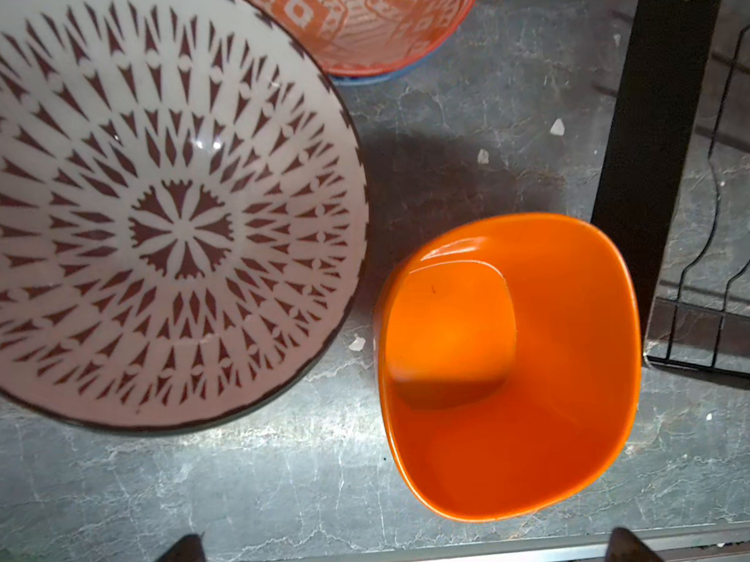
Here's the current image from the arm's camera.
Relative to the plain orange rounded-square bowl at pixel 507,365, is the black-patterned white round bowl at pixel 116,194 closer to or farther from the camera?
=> closer
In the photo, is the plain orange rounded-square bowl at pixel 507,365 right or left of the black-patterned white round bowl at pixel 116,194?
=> right
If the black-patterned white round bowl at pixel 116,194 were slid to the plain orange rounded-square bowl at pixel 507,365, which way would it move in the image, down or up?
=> down
